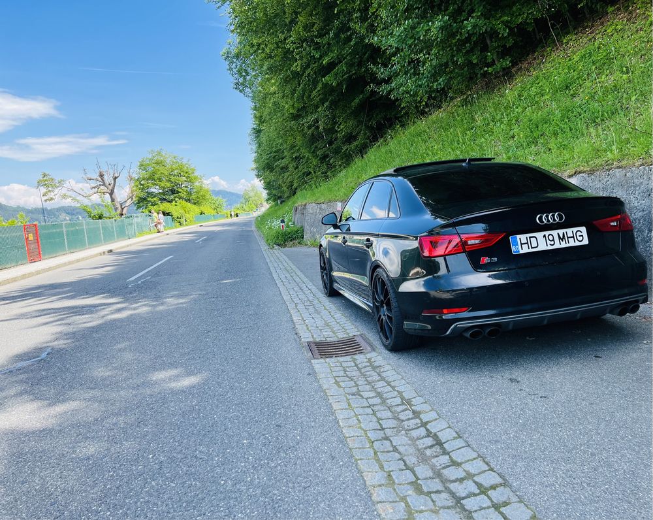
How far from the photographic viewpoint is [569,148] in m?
6.18

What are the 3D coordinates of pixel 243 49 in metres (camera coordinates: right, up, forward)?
(-3.03, 7.72, 16.22)

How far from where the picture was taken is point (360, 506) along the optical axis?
205cm

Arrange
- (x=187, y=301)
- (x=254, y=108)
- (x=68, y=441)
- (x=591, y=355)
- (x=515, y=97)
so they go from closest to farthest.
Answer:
(x=68, y=441) → (x=591, y=355) → (x=187, y=301) → (x=515, y=97) → (x=254, y=108)

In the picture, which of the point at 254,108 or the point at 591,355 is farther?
the point at 254,108

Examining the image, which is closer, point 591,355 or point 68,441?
point 68,441

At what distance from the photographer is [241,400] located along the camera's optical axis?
3328mm

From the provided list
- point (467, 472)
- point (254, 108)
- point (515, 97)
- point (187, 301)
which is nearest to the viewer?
point (467, 472)

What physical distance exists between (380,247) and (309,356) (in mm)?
1266

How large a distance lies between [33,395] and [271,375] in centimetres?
201

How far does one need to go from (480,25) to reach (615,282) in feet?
24.8

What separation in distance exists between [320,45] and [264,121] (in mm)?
13703

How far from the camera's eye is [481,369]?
3.53 metres

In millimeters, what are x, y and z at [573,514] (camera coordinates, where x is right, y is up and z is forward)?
(1047, -1081, 1880)

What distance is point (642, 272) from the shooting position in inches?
137

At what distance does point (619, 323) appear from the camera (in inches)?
164

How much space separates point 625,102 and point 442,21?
414cm

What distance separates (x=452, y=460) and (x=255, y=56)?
16.7m

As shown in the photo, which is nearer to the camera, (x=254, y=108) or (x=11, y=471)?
(x=11, y=471)

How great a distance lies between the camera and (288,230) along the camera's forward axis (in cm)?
1964

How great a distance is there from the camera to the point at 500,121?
9.20 metres

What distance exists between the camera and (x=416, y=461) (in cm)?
239

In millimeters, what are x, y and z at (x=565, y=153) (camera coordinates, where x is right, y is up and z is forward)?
(3276, 1457, 6074)
